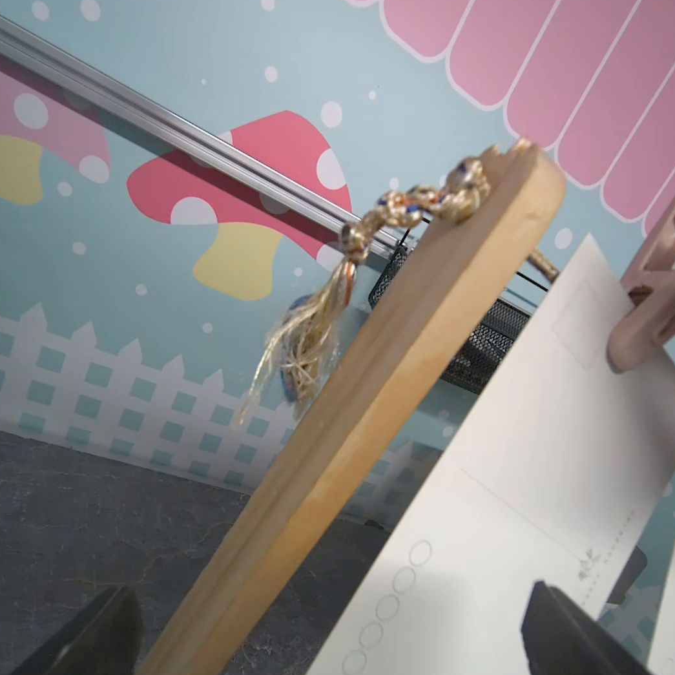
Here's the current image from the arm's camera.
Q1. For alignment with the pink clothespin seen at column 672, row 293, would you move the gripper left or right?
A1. Right

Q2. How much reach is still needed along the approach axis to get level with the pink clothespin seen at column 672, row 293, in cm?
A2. ~6.7 cm

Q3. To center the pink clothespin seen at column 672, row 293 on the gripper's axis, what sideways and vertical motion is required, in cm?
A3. Right: 10.7 cm, up: 4.7 cm

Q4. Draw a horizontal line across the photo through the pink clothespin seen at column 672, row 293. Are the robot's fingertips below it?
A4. Yes

